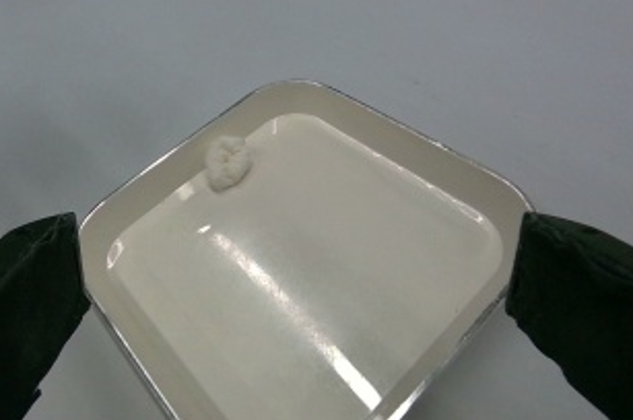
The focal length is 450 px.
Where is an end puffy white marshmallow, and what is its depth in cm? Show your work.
Location: (227, 157)
Edge pixels: (228, 136), (228, 186)
Size in the image = 186 − 136 = 50 px
Actual size ≈ 2.5 cm
Depth = focal length × actual size / size in the image = 450 × 2.5 / 50 = 22.5 cm
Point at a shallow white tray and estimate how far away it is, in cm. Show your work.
Location: (293, 291)
Edge pixels: (151, 386), (462, 158)
Size in the image = √((462 − 151)² + (386 − 158)²) = 386 px
Actual size ≈ 15.3 cm
Depth = focal length × actual size / size in the image = 450 × 15.3 / 386 = 17.8 cm
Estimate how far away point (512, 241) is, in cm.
16.9
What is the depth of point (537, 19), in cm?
25.8
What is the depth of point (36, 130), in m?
0.286
